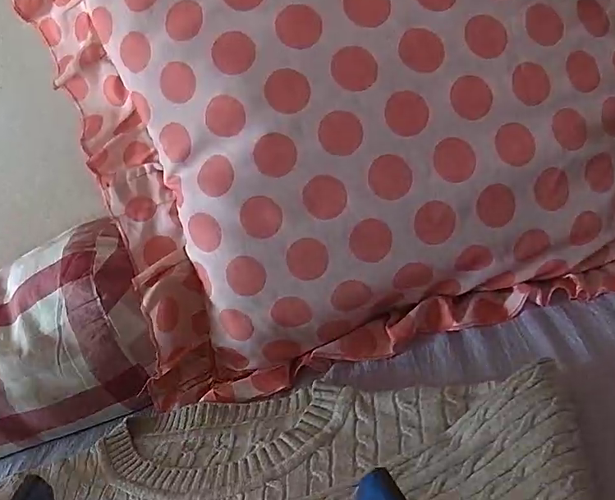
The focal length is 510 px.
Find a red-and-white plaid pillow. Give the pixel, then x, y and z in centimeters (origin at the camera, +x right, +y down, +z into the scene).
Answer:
[9,354], at (-25.3, 8.3, 37.1)

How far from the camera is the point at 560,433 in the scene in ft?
0.728

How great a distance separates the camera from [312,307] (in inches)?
13.55

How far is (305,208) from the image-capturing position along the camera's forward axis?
0.326 m

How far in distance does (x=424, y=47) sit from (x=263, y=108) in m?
0.108

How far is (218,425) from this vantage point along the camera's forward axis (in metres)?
0.351

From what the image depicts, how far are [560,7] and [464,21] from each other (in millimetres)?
72

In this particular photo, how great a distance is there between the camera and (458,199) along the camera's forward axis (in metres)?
0.317

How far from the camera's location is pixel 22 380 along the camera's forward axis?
36.8 centimetres

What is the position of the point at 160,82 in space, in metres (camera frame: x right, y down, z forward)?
(-0.092, -0.115, 0.316)

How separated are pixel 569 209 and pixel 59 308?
391 mm

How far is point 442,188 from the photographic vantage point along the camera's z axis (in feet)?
1.036

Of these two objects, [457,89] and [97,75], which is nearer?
[457,89]

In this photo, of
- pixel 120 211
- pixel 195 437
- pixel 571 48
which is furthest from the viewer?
pixel 120 211

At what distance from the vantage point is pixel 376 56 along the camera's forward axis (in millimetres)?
293

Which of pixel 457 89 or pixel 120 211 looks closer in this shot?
pixel 457 89

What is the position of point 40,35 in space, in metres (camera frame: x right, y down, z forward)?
(-0.229, -0.210, 0.390)

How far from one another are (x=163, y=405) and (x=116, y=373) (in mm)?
51

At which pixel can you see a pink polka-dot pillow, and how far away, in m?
(370, 103), 0.304 m
